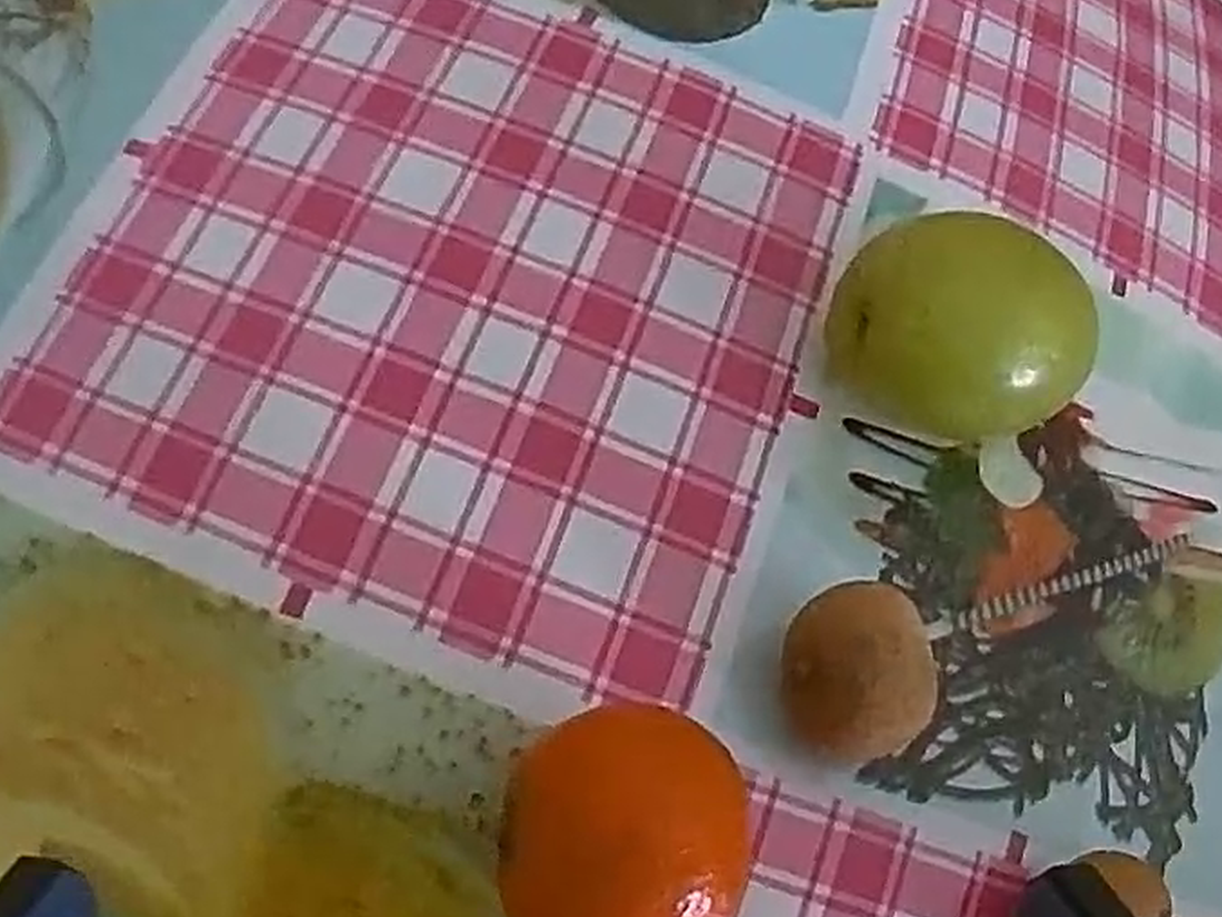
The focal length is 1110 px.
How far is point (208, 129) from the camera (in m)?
0.186
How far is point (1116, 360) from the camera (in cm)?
20.2
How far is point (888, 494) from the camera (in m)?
0.186
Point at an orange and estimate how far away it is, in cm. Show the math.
Location: (626, 841)
Edges: (499, 844), (752, 844)
Apparent span = 752 − 499 = 253 px
Real span ≈ 3.2 cm
Depth = focal length × real span / apparent span = 1110 × 3.2 / 253 = 14.0 cm
